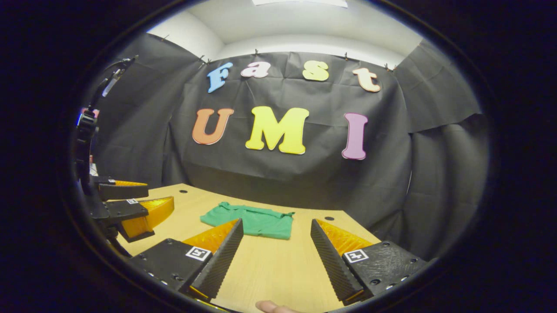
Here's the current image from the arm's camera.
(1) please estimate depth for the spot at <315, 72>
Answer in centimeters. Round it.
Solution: Roughly 52 centimetres.
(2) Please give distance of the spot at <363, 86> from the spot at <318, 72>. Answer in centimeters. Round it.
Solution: Roughly 23 centimetres.
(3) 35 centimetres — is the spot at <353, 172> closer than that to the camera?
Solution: No.
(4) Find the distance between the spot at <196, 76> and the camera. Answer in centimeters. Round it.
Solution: Roughly 52 centimetres.
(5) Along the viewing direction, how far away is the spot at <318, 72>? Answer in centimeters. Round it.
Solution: Roughly 52 centimetres.
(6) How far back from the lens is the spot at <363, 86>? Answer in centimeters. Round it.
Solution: Roughly 49 centimetres.
